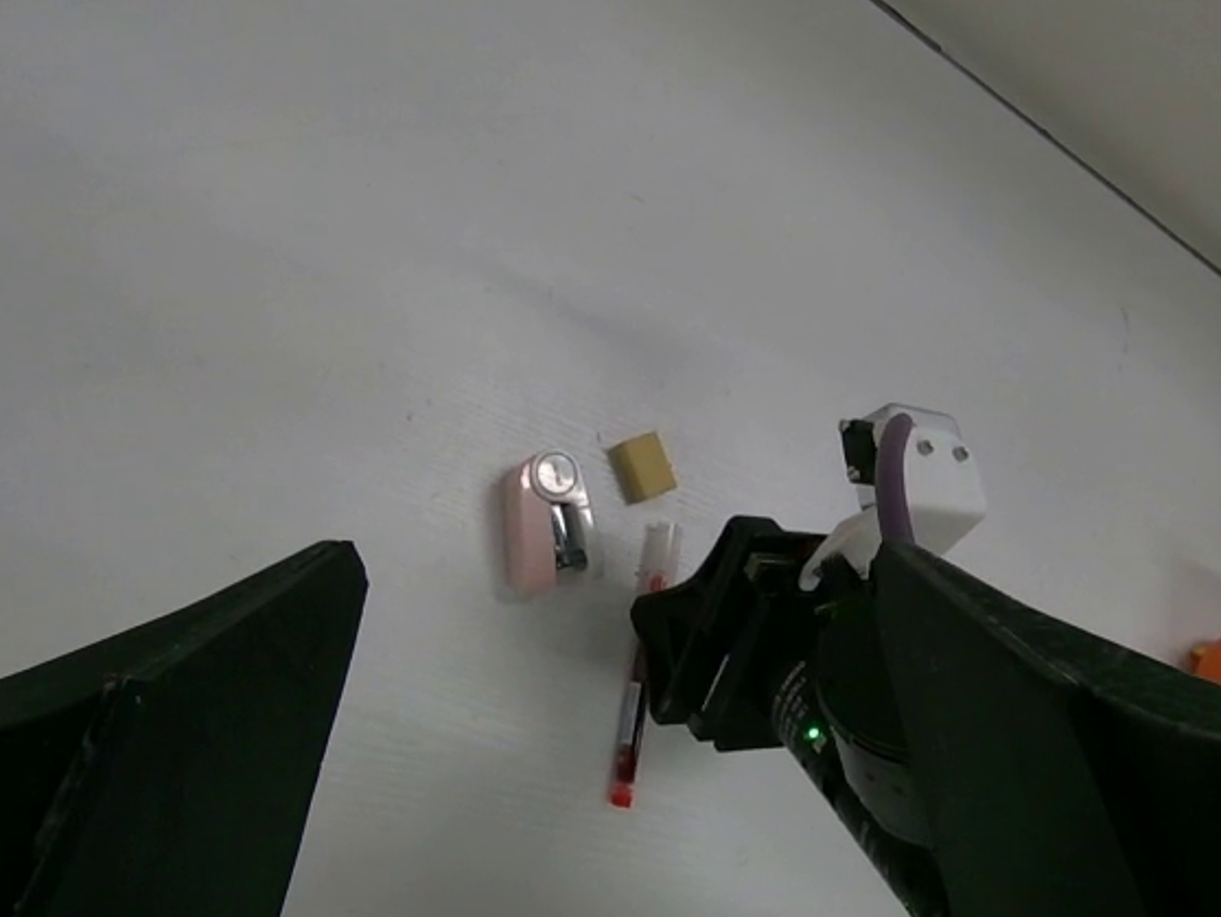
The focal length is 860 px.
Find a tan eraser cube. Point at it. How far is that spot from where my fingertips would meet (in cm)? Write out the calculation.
Where the fingertips would meet: pixel (616, 556), depth ≈ 14.9 cm
Tan eraser cube: pixel (640, 462), depth ≈ 44.1 cm
Forward = object depth - fingertip depth = 44.1 - 14.9 = 29.2 cm
Right of the fingertips ≈ 0.1 cm
Down from the fingertips ≈ -1.7 cm
Straight-line distance = √(forward² + right² + down²) = √(29.2² + 0.1² + (-1.7)²) = 29.2 cm
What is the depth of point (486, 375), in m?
0.423
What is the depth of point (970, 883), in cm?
10.7
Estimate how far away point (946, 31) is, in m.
0.679
